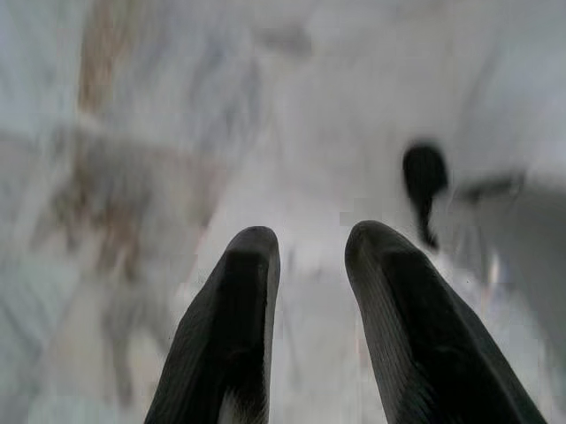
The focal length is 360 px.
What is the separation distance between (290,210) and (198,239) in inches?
8.40

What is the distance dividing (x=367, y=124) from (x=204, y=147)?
1.071ft

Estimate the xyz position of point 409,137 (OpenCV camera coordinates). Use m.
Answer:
(0.223, -0.134, 0.646)

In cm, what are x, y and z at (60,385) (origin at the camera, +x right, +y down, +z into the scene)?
(-58.4, 45.1, 92.6)

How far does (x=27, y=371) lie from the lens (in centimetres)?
94.4

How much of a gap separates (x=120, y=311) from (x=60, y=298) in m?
0.174

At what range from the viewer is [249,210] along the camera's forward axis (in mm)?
733

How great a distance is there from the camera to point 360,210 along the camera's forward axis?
0.683m

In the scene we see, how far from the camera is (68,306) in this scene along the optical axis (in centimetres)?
88.8

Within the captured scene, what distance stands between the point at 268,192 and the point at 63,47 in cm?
58.9

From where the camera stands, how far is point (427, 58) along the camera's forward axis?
24.49 inches

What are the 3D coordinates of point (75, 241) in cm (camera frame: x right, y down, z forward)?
(-50.6, 7.2, 86.0)

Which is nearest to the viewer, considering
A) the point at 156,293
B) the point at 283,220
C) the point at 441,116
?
the point at 441,116

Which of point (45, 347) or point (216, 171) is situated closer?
point (216, 171)

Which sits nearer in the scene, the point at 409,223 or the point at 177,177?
the point at 409,223

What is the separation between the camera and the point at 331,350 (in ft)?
2.424

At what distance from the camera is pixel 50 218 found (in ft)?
2.860

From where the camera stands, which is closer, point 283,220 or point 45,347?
point 283,220

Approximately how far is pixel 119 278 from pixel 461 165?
2.519 ft

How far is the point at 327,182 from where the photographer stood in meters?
0.690

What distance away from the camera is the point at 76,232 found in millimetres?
857

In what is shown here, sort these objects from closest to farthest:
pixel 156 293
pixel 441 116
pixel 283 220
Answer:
pixel 441 116, pixel 283 220, pixel 156 293

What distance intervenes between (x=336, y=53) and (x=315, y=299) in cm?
47.6
